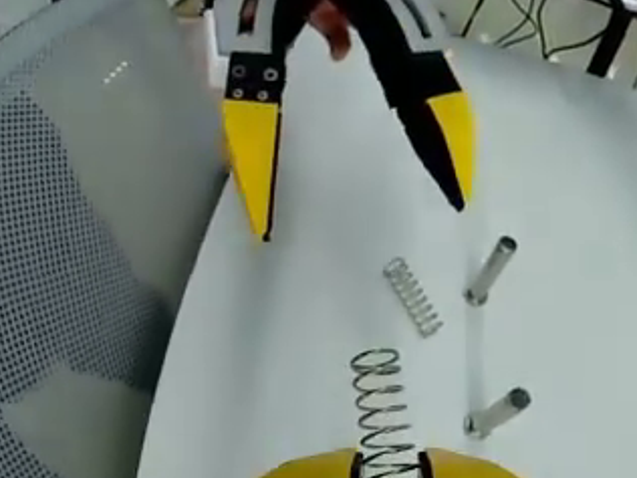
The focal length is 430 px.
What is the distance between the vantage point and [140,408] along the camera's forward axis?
0.241 m

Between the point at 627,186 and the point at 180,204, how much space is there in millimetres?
418

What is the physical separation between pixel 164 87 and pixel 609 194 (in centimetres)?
39.7

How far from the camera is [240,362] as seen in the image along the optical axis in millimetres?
236

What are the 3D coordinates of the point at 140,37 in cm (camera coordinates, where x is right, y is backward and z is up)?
(-12.3, -24.7, 13.5)

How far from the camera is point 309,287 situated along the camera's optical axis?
268mm

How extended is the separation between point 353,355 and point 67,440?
178 mm

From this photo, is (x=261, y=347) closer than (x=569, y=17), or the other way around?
(x=261, y=347)

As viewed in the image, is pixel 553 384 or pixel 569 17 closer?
pixel 553 384

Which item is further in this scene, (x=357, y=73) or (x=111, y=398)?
(x=357, y=73)

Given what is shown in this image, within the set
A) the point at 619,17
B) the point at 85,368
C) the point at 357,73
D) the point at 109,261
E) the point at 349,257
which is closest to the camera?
the point at 85,368

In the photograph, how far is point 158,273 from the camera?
274 millimetres

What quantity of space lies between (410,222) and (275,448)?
182 mm

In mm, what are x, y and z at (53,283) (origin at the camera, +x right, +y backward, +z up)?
(-148, -203, -21)

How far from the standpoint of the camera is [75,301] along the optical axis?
21.5cm

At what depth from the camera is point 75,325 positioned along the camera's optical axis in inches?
8.41

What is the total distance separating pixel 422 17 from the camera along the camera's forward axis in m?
0.164

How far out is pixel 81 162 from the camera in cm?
22.1

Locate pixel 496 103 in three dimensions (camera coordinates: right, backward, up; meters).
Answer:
(0.188, -0.417, 0.150)

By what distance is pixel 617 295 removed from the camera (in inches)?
10.62

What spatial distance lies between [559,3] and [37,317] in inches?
149.14

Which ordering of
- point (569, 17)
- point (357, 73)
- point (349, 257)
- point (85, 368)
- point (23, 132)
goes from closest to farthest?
point (23, 132), point (85, 368), point (349, 257), point (357, 73), point (569, 17)

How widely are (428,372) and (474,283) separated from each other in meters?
0.065
